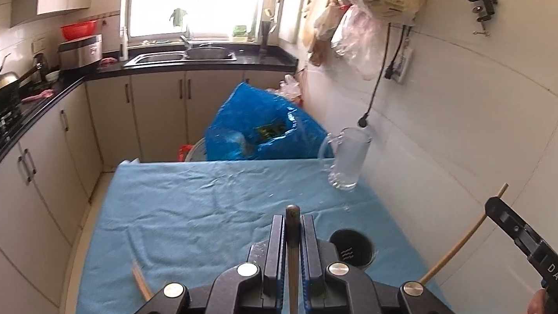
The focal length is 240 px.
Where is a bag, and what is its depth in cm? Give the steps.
Pixel: (256, 127)
Opposite edges: (211, 121), (314, 120)
Size in pixels = √((314 - 211)² + (121 - 120)²) = 103 px
True size ≈ 38.7 cm
Depth = focal length · true size / size in pixels = 240 · 38.7 / 103 = 90.2 cm
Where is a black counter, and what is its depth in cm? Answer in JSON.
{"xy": [186, 65], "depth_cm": 126.1}
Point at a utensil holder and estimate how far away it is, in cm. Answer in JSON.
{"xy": [352, 249], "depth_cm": 38.6}
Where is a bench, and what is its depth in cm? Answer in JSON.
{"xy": [186, 211], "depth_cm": 47.9}
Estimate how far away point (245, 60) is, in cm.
144.3
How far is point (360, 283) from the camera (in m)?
0.070
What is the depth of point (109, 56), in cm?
138.9
